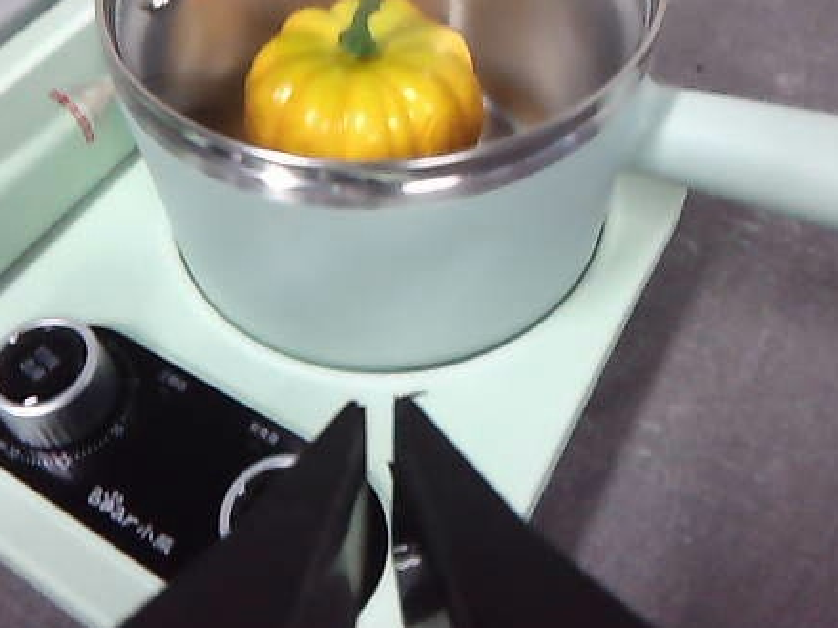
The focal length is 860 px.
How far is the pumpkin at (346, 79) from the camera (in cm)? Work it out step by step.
Physical size: about 7.8 cm
Endpoints: (245, 79), (478, 79)
Apparent size = 478 - 245 = 233 px
Depth = focal length * physical size / apparent size = 860 * 7.8 / 233 = 28.8 cm
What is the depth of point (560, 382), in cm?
26.0
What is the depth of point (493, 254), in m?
0.23
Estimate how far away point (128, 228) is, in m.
0.30
